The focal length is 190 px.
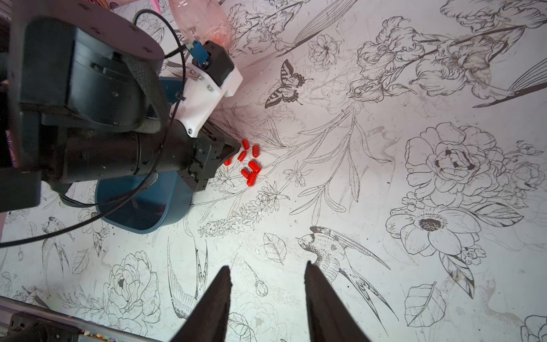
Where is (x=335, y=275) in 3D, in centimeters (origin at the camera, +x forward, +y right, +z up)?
(26.8, 9.3, -14.0)

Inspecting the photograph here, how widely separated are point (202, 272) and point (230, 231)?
0.261ft

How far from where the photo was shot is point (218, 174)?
349 millimetres

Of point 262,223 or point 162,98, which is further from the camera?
point 262,223

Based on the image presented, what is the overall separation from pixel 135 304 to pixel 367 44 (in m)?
0.584

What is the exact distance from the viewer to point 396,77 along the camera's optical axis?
0.290 m

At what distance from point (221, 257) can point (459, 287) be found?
1.047 feet

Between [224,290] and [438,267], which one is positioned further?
[438,267]

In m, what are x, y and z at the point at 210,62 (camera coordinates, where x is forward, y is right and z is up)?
(0.197, -0.059, 0.100)

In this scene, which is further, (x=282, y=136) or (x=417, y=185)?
(x=282, y=136)

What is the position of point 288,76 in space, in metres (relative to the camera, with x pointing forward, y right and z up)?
(0.343, 0.036, 0.151)

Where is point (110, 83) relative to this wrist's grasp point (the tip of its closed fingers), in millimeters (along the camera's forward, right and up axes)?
(37, -109, 104)

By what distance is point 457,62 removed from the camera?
271 mm

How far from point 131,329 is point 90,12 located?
0.447 m

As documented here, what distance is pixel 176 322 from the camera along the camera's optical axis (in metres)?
0.323

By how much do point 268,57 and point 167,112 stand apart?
0.254 metres

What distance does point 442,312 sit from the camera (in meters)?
0.229

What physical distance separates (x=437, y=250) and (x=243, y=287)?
0.269m

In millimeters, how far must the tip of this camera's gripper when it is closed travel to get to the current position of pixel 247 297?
246

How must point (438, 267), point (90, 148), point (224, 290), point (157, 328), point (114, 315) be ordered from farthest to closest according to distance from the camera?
point (114, 315), point (157, 328), point (438, 267), point (90, 148), point (224, 290)

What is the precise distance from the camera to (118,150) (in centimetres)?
16.8

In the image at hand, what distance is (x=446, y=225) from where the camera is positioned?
9.54 inches

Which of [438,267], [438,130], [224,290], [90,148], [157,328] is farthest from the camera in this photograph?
[157,328]

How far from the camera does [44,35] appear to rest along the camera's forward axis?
0.107 meters

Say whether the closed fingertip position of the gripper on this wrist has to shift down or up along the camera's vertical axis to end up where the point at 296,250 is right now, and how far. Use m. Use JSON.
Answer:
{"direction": "down", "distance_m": 0.066}

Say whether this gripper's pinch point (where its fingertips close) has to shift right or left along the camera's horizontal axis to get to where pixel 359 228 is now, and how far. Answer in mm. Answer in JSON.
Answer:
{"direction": "right", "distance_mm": 127}

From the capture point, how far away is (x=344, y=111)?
0.304 meters
